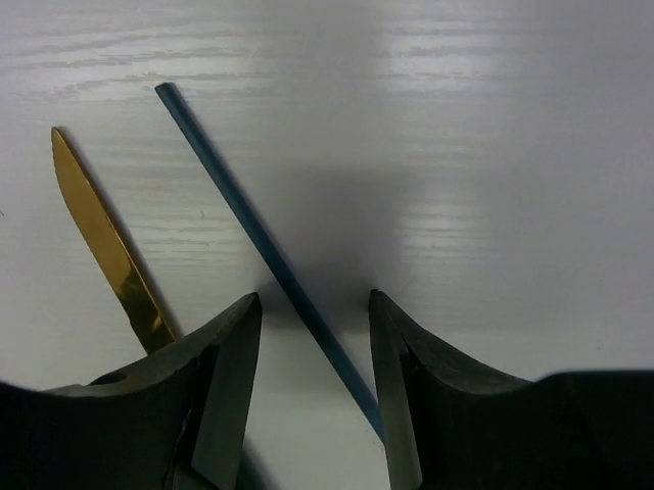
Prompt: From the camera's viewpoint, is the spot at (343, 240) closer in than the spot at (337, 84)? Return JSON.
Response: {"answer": false}

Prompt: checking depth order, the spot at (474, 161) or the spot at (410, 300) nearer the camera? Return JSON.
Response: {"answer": "spot at (474, 161)"}

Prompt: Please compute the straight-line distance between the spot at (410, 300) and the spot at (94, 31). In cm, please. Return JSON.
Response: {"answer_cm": 12.9}

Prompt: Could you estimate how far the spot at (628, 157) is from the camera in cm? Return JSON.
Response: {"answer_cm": 12.6}

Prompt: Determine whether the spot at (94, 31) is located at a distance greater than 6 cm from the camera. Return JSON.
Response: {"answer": true}

